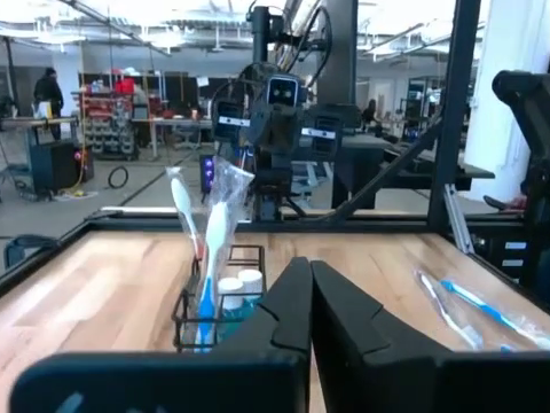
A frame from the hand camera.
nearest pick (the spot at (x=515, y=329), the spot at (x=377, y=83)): the spot at (x=515, y=329)
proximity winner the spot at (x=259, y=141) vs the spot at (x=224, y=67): the spot at (x=259, y=141)
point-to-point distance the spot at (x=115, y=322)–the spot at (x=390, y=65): 4301 mm
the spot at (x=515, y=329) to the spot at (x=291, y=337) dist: 508 mm
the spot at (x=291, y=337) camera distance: 62 mm
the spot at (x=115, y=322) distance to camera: 459 mm
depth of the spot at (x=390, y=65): 4122 mm
